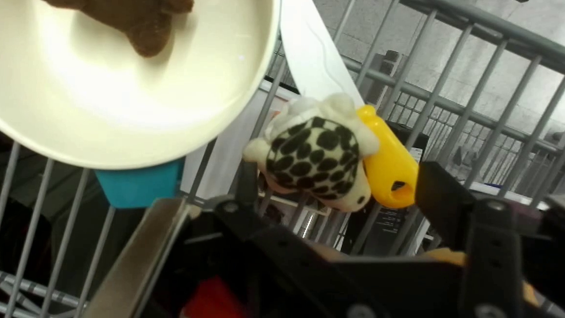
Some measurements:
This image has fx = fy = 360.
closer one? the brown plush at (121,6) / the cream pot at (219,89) the brown plush
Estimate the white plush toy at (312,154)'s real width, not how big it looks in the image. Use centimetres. about 6.4 centimeters
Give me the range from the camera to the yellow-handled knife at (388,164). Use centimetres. about 18.1 centimeters
